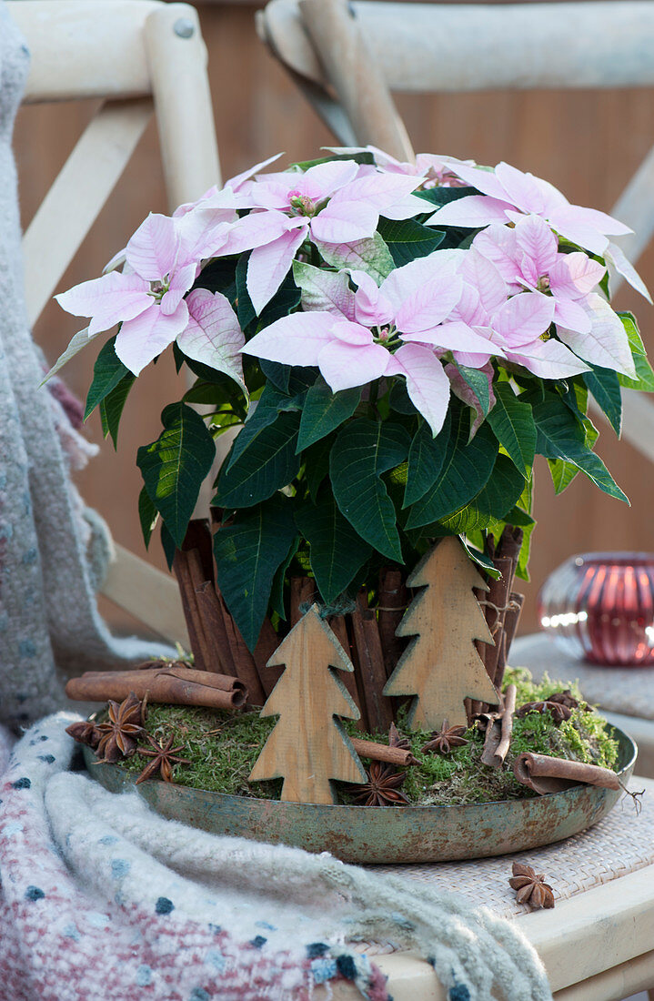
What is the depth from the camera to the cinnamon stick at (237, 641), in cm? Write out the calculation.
Edge pixels: (218, 590), (256, 705)
Physical span parallel to the image plane ~ 7.8 cm
Apparent span = sqrt((256 - 218)**2 + (705 - 590)**2) = 121 px
Focal length ~ 2610 px
Depth = focal length * physical span / apparent span = 2610 * 7.8 / 121 = 168.2 cm
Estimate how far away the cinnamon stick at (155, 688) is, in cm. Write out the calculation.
Edge pixels: (69, 680), (246, 691)
Physical span parallel to the image plane ~ 11.4 cm
Apparent span = sqrt((246 - 69)**2 + (691 - 680)**2) = 177 px
Depth = focal length * physical span / apparent span = 2610 * 11.4 / 177 = 168.1 cm
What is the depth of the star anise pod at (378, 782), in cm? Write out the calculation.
Edge pixels: (349, 793), (405, 794)
Physical span parallel to the image plane ~ 3.4 cm
Apparent span = sqrt((405 - 349)**2 + (794 - 793)**2) = 56 px
Depth = focal length * physical span / apparent span = 2610 * 3.4 / 56 = 158.5 cm
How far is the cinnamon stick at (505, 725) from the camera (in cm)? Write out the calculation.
Edge pixels: (514, 684), (498, 765)
Physical span parallel to the image plane ~ 5.2 cm
Apparent span = sqrt((514 - 498)**2 + (765 - 684)**2) = 83 px
Depth = focal length * physical span / apparent span = 2610 * 5.2 / 83 = 163.5 cm
